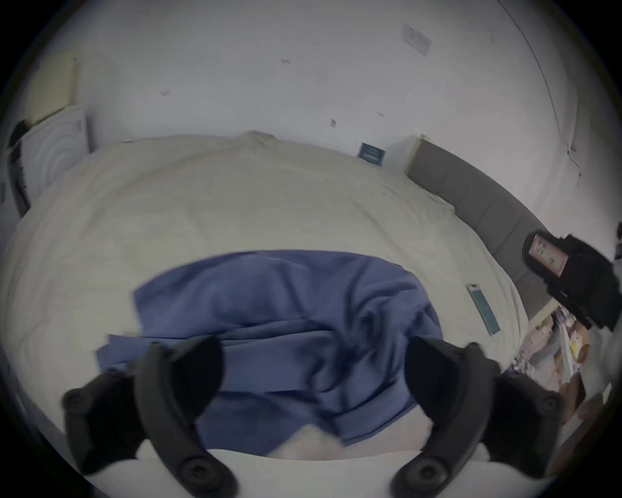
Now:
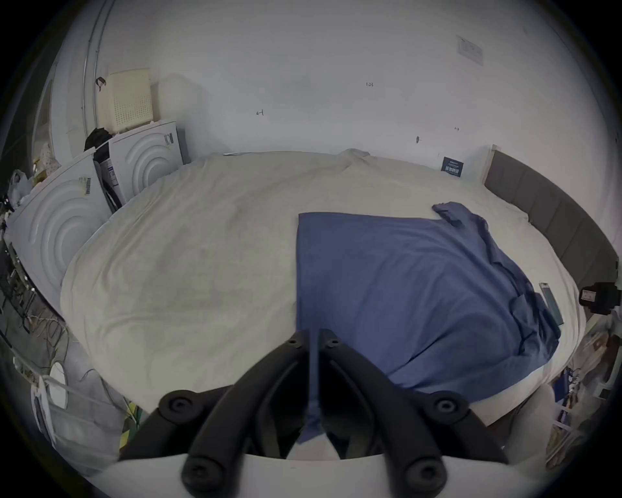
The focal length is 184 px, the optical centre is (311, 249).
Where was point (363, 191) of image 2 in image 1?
[240, 178]
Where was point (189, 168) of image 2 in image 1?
[87, 160]
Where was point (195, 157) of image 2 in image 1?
[100, 144]
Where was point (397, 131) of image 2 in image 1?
[310, 114]
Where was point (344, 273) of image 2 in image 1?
[163, 296]
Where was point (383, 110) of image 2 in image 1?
[298, 90]
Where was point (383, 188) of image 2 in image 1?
[268, 175]
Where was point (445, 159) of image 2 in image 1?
[363, 145]
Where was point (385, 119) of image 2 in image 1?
[299, 99]
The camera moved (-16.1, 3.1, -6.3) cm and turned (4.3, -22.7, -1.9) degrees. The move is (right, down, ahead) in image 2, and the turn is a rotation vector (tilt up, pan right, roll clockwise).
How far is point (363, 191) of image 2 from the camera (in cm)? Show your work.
In image 1: (240, 178)
Lens distortion: too large to triangulate
Estimated depth ≈ 55.0 cm
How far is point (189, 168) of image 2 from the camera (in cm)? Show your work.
In image 1: (87, 160)
Lens distortion: too large to triangulate
Estimated depth ≈ 79.0 cm
